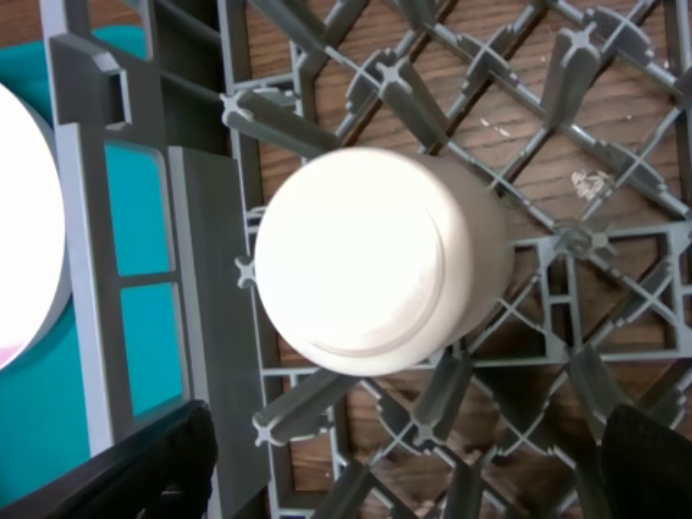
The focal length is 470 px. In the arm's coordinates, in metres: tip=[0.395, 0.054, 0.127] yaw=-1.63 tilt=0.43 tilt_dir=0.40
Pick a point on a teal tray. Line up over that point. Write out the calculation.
Teal tray: pixel (18, 423)
Spot straight below the gripper: (463, 319)
Error right in the picture ~ -0.274 m
Error up in the picture ~ -0.077 m
Picture right, in the arm's axes = (cos(yaw), sin(yaw)) = (cos(-1.63), sin(-1.63)) = (-0.059, -0.998)
Picture up, in the arm's axes = (-sin(yaw), cos(yaw)) = (0.998, -0.059)
Move = error right * picture right + error up * picture up = -0.274 * (-0.059, -0.998) + (-0.077) * (0.998, -0.059) = (-0.061, 0.278) m
New position = tip + move = (0.395, 0.054) + (-0.061, 0.278) = (0.334, 0.332) m
Distance to move = sqrt((-0.061)**2 + 0.278**2) = 0.285 m
Already lined up (within 0.02 m)? 0.285 >= 0.02, so no
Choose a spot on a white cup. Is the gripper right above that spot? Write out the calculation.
White cup: pixel (384, 251)
Spot straight below the gripper: (463, 319)
Error right in the picture ~ -0.008 m
Error up in the picture ~ 0.036 m
Picture right, in the arm's axes = (cos(yaw), sin(yaw)) = (cos(-1.63), sin(-1.63)) = (-0.059, -0.998)
Picture up, in the arm's axes = (-sin(yaw), cos(yaw)) = (0.998, -0.059)
Move = error right * picture right + error up * picture up = -0.008 * (-0.059, -0.998) + 0.036 * (0.998, -0.059) = (0.036, 0.006) m
New position = tip + move = (0.395, 0.054) + (0.036, 0.006) = (0.431, 0.060) m
Distance to move = sqrt(0.036**2 + 0.006**2) = 0.036 m
Lined up (within 0.02 m)? 0.036 >= 0.02, so no
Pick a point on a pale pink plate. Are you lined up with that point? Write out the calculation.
Pale pink plate: pixel (9, 265)
Spot straight below the gripper: (463, 319)
Error right in the picture ~ -0.269 m
Error up in the picture ~ 0.021 m
Picture right, in the arm's axes = (cos(yaw), sin(yaw)) = (cos(-1.63), sin(-1.63)) = (-0.059, -0.998)
Picture up, in the arm's axes = (-sin(yaw), cos(yaw)) = (0.998, -0.059)
Move = error right * picture right + error up * picture up = -0.269 * (-0.059, -0.998) + 0.021 * (0.998, -0.059) = (0.037, 0.267) m
New position = tip + move = (0.395, 0.054) + (0.037, 0.267) = (0.432, 0.321) m
Distance to move = sqrt(0.037**2 + 0.267**2) = 0.270 m
Lined up (within 0.02 m)? 0.270 >= 0.02, so no
